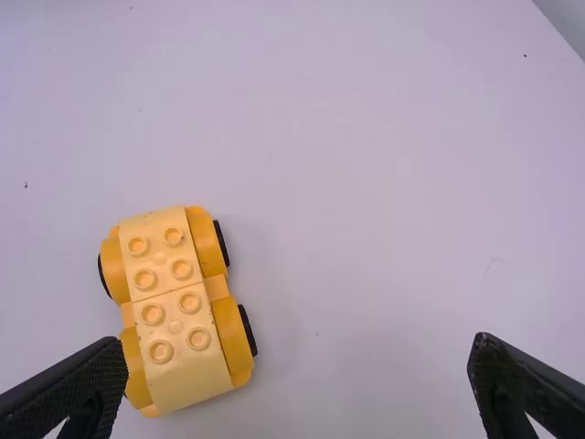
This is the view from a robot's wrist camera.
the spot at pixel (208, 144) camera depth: 23.4 cm
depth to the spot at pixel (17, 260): 19.3 cm
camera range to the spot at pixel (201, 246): 17.2 cm
